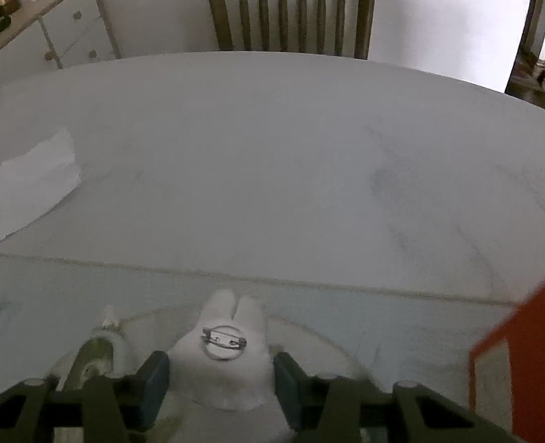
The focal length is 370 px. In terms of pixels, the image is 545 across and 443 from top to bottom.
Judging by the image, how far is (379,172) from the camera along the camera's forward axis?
288 millimetres

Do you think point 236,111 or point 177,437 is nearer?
point 177,437

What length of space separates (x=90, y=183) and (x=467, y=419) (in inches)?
12.17

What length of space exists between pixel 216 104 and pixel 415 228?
21.6cm

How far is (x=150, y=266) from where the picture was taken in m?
0.237

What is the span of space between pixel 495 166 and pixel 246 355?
292mm

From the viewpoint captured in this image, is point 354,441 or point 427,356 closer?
point 354,441

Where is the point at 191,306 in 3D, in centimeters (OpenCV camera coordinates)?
(-4.9, 5.1, 21.9)

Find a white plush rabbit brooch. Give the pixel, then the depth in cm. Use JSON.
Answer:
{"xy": [226, 372], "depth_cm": 12.9}

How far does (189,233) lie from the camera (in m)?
0.253

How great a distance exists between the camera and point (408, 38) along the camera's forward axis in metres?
0.976

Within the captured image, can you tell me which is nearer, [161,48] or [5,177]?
[5,177]

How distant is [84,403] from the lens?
0.230ft

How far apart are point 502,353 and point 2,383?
302mm

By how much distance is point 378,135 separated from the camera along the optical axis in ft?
1.040

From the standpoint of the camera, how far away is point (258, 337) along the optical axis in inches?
5.76

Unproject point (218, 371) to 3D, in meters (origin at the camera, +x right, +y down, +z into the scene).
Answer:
(-0.019, 0.056, 0.129)

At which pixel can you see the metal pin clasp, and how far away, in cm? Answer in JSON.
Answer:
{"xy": [223, 345], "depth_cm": 13.7}

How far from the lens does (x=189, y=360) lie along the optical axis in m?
0.133
